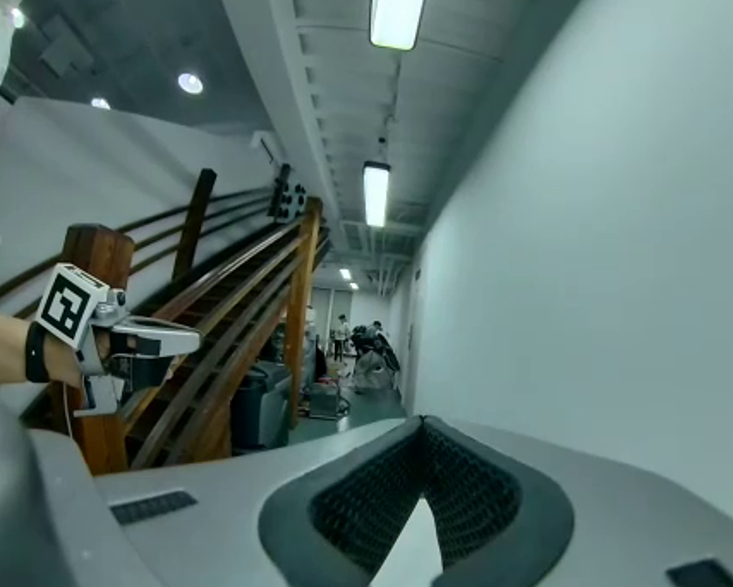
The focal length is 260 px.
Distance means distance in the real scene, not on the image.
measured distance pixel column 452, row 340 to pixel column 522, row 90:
137.7 centimeters
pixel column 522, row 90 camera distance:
78.0 centimeters
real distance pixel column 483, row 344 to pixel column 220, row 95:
394.0 centimeters
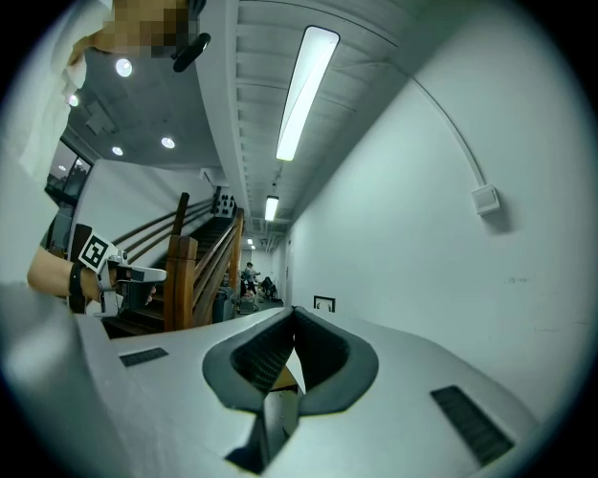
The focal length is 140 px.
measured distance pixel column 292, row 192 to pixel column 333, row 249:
175.6 centimeters
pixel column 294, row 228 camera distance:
344.0 centimeters
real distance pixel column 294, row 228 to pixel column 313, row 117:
244.9 centimeters
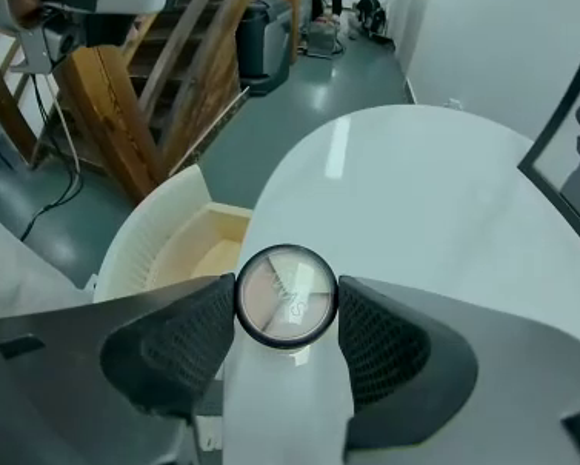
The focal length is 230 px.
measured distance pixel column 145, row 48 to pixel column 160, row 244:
142.7 centimeters
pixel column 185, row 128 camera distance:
104.9 centimeters
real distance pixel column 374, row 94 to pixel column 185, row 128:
163.3 centimeters
